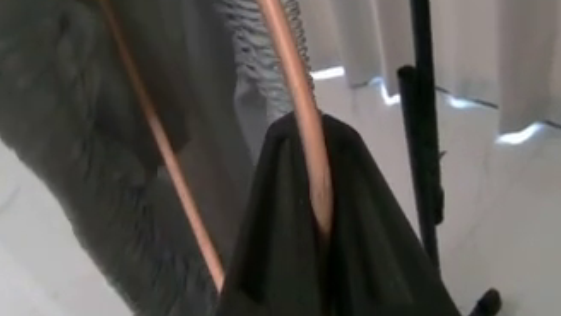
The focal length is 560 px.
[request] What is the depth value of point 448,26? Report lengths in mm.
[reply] 1542 mm
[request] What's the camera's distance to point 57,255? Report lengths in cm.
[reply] 164.3 cm
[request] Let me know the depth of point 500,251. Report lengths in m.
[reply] 1.318 m
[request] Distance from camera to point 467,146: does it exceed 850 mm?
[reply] yes
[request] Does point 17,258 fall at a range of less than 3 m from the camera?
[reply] yes
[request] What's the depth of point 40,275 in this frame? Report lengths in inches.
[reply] 63.0 in
